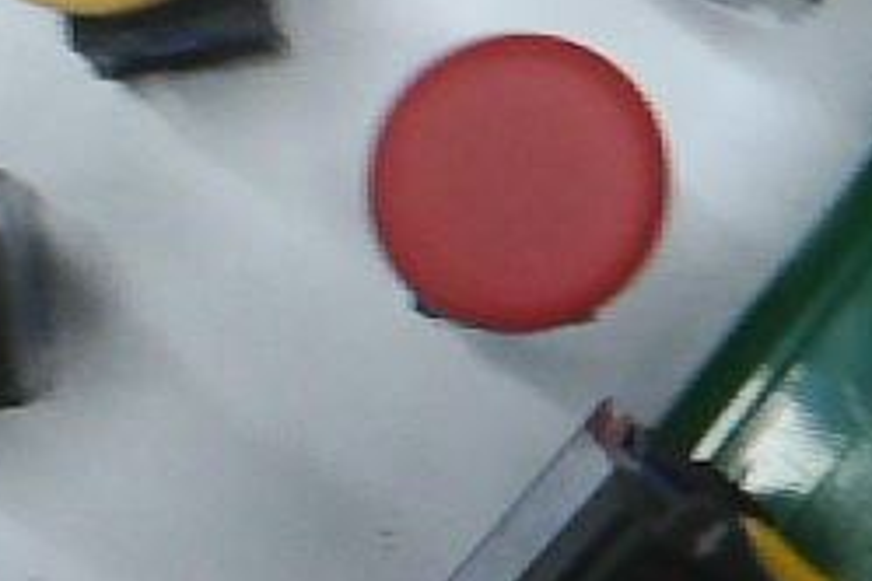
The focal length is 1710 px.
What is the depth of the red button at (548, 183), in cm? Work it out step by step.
Real size ≈ 3.7 cm
Endpoints: (372, 183), (667, 183)
Apparent size = 667 − 372 = 295 px
Distance = focal length × real size ÷ apparent size = 1710 × 3.7 ÷ 295 = 21.4 cm
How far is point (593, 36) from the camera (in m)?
0.289
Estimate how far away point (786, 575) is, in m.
0.134
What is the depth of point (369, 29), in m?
0.286
